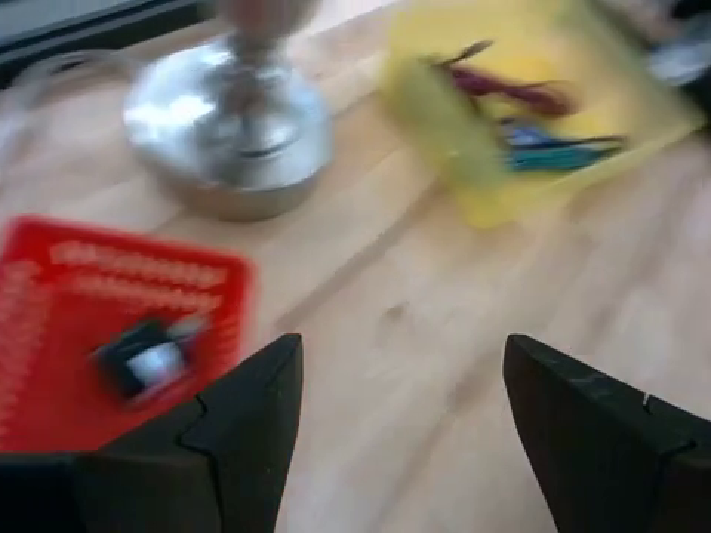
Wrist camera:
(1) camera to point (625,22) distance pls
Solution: 23.7 inches.
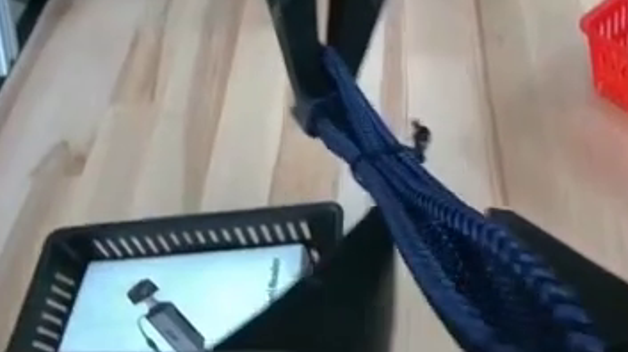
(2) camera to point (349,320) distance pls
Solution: 2.6 inches.
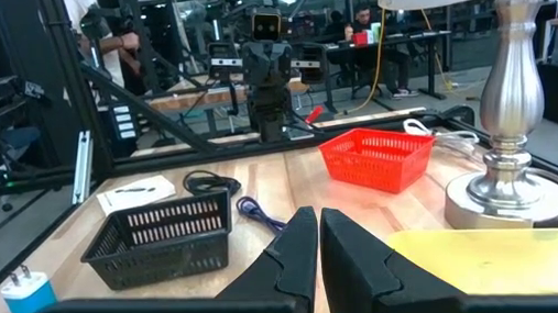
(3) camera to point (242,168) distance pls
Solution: 27.8 inches.
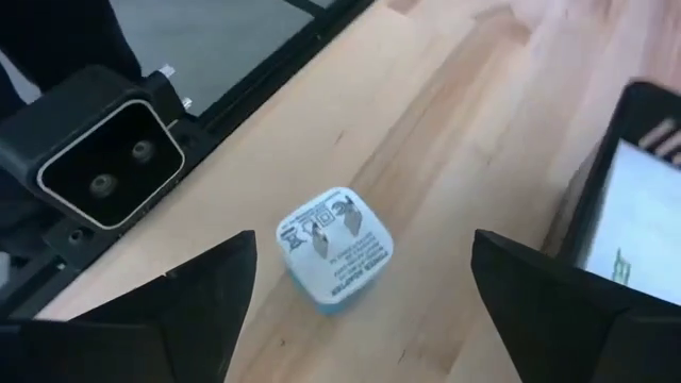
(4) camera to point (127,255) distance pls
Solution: 5.8 inches.
